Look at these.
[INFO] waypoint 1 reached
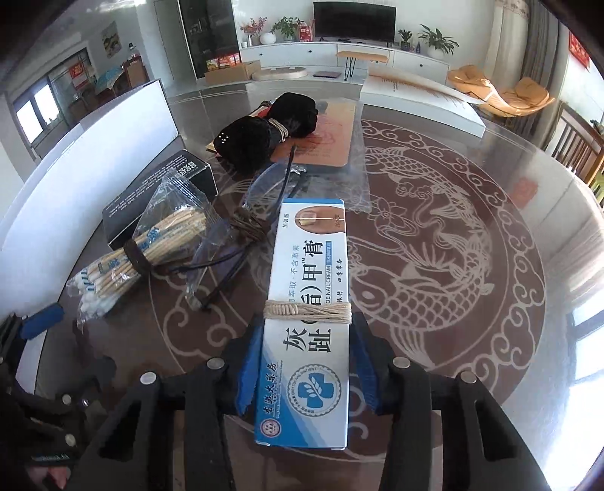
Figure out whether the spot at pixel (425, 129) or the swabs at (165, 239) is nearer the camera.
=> the swabs at (165, 239)
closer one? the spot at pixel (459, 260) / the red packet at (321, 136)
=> the spot at pixel (459, 260)
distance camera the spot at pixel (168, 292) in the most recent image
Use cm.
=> roughly 14 cm
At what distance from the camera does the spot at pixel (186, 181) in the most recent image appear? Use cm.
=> roughly 16 cm
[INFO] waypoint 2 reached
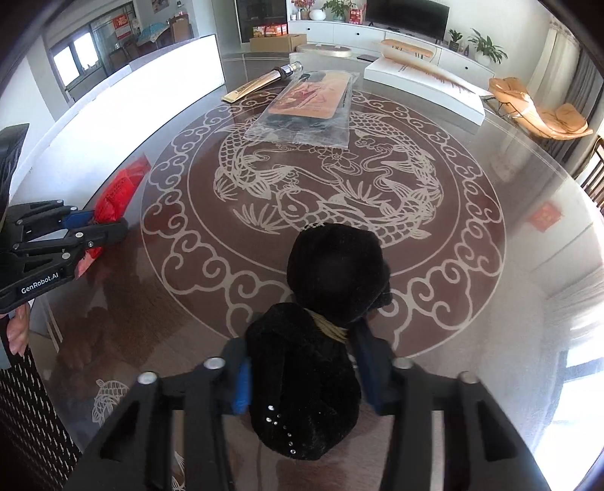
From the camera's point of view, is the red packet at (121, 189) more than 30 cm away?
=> no
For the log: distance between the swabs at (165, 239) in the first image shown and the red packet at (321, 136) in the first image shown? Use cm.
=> roughly 17 cm
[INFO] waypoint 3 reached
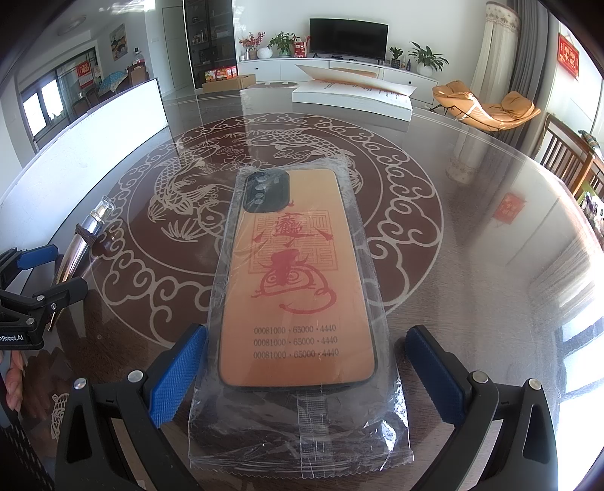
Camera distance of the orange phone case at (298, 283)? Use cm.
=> roughly 12 cm
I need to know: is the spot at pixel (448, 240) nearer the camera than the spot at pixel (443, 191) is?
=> yes
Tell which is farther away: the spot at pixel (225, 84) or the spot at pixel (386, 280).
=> the spot at pixel (225, 84)
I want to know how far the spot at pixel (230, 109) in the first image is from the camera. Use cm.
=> roughly 31 cm
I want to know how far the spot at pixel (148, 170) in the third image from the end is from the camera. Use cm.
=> roughly 23 cm
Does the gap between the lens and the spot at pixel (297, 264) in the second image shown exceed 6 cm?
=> yes
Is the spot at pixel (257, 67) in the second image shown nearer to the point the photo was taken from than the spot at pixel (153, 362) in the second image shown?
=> no
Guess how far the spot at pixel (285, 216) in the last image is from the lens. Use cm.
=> roughly 15 cm
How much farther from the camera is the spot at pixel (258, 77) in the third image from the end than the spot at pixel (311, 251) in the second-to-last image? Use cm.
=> 182 cm
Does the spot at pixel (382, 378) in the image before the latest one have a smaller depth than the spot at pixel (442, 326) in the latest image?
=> yes
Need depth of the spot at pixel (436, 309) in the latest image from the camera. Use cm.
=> roughly 12 cm
